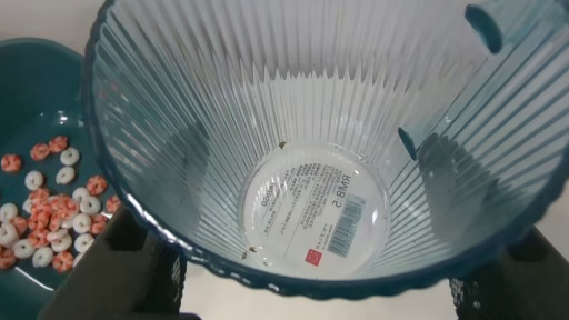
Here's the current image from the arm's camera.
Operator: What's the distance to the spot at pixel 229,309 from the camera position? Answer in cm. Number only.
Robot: 30.6
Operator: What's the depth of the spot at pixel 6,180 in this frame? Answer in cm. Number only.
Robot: 32.5
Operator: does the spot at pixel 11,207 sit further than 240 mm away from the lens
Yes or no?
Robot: Yes
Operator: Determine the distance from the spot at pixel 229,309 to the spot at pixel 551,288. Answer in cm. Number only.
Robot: 27.4
